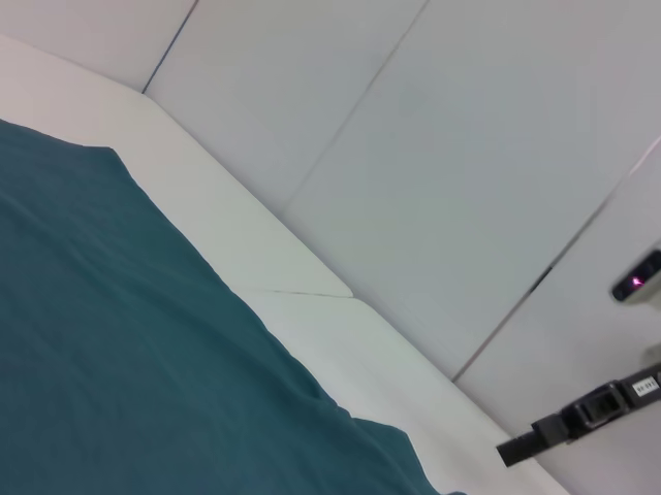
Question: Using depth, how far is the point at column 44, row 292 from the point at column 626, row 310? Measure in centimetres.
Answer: Between the point at column 44, row 292 and the point at column 626, row 310, the distance is 64.1 cm.

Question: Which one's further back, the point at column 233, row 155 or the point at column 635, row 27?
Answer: For the point at column 233, row 155 versus the point at column 635, row 27, the deeper object is the point at column 233, row 155.

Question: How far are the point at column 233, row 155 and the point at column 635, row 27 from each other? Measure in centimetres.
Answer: The real-world distance between the point at column 233, row 155 and the point at column 635, row 27 is approximately 62.4 cm.

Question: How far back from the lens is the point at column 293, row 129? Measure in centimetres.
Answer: The camera sees the point at column 293, row 129 at a depth of 102.0 cm.

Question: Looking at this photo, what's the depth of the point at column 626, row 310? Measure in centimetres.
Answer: The distance from the camera to the point at column 626, row 310 is 75.9 cm.

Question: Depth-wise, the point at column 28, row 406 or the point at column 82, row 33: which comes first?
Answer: Between the point at column 28, row 406 and the point at column 82, row 33, the one closer to the camera is the point at column 28, row 406.

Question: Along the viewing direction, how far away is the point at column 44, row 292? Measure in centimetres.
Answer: The point at column 44, row 292 appears at a camera distance of 44.3 cm.

